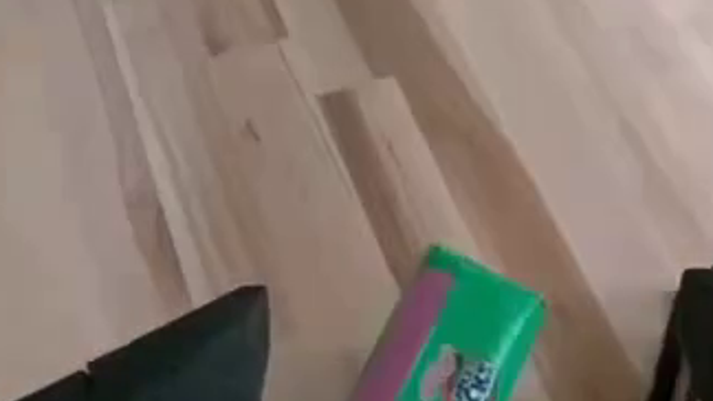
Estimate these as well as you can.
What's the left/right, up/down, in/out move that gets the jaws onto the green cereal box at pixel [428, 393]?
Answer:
Left: 5 mm, down: 77 mm and forward: 77 mm.
